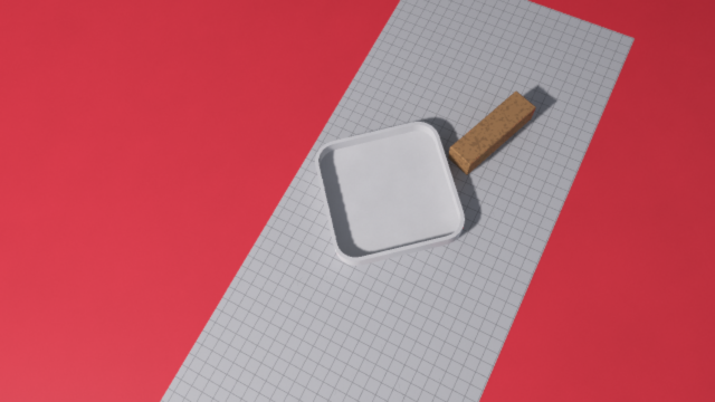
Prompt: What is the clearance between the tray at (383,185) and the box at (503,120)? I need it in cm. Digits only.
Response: 0.4

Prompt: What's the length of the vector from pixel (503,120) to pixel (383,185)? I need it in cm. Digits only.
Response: 11.1

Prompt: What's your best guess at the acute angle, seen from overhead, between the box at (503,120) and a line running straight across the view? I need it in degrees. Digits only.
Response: 41

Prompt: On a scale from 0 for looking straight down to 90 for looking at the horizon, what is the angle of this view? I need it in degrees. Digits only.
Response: 21

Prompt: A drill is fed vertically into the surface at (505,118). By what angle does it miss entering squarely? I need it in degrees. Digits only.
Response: 0

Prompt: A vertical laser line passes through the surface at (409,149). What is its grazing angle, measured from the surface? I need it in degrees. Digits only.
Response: 90

